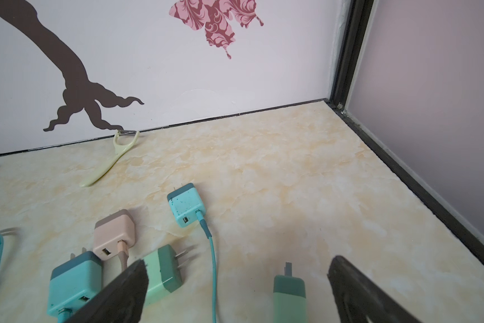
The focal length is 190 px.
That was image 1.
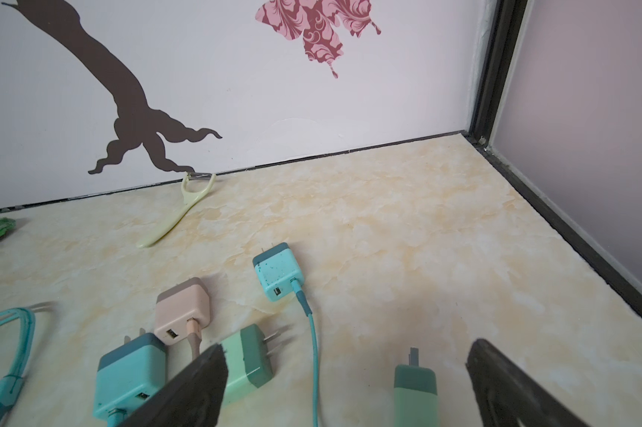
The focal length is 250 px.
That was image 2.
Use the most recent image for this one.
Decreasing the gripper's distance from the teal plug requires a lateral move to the left.
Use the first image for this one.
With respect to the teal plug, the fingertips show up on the right side of the frame.
